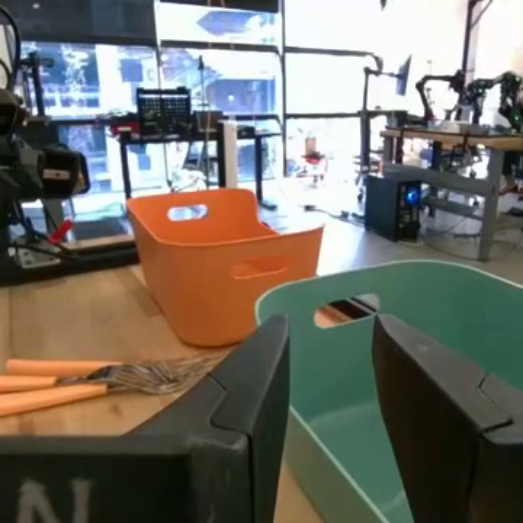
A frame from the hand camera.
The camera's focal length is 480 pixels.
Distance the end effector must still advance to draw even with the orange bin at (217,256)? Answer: About 31.7 cm.
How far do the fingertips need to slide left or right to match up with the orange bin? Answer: Left by 8.5 cm.
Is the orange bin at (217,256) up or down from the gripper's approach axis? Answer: Down.
